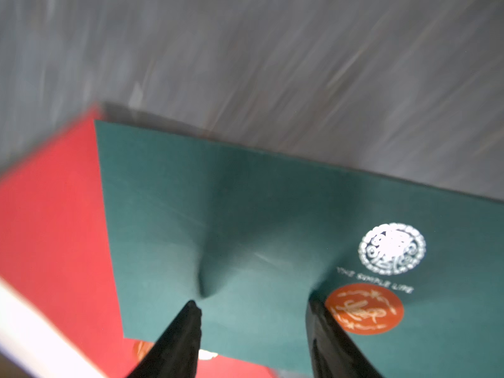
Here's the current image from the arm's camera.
Prompt: Tell me the gap between the fingertips and the dark green envelope @ (260,212). Report lengths in m. No need to be exact.
Response: 0.04m

